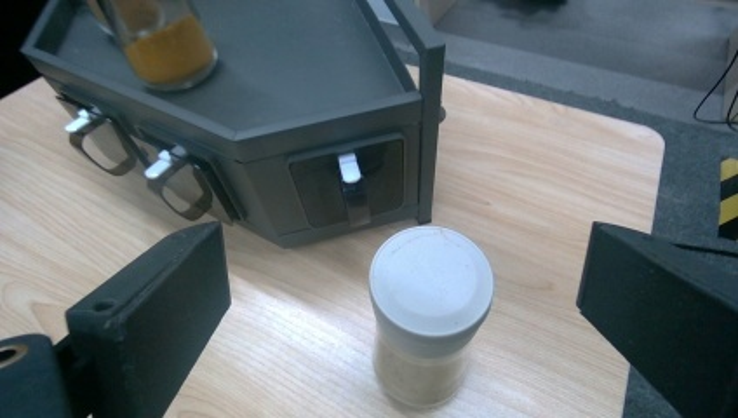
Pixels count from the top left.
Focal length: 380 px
distance between the jar at 430,314 and the light wood-grain desk at 540,183 = 31.9 centimetres
depth at the light wood-grain desk at 540,183 = 46.1 centimetres
point 502,321 distance from lens = 35.9 centimetres
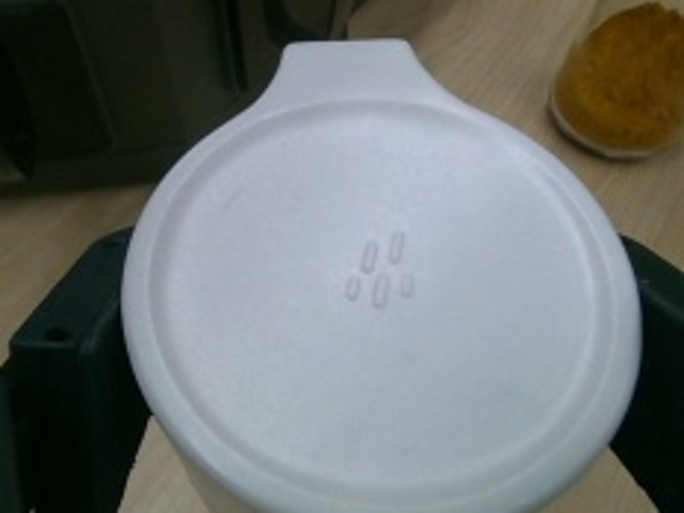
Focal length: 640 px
distance between point 375,219 and the finely textured white plastic lid at 384,316 = 1.3 centimetres
depth at point 375,219 = 7.8 centimetres
point 517,213 distance from lens = 8.0 centimetres
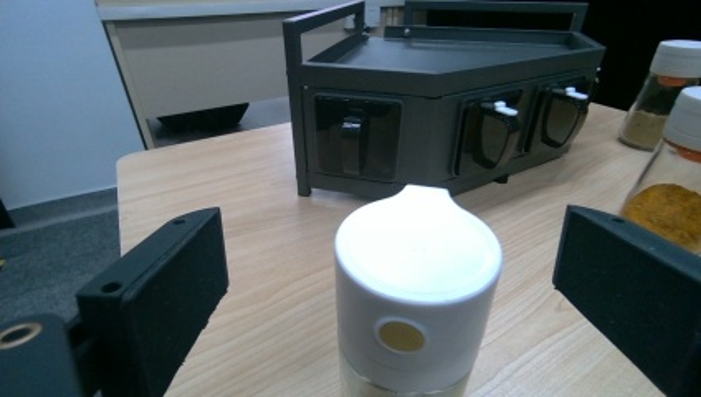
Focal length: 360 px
distance between point 57,209 and the spouted jar at 419,280 = 193.8 centimetres
depth at the spouted jar at 419,280 = 13.0 centimetres
point 48,295 distance from lens = 123.1 centimetres
